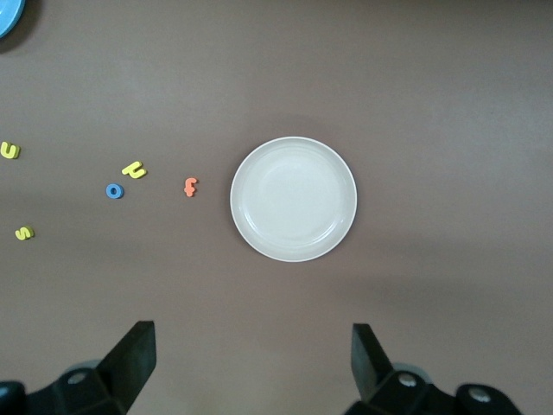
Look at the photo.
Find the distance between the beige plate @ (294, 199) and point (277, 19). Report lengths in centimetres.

27.6 cm.

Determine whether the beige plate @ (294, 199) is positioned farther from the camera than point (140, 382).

Yes.

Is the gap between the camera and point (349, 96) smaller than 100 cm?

Yes.

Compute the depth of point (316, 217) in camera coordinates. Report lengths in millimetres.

546 mm.

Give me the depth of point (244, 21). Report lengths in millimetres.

505 mm.

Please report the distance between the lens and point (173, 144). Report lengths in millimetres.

541 mm.

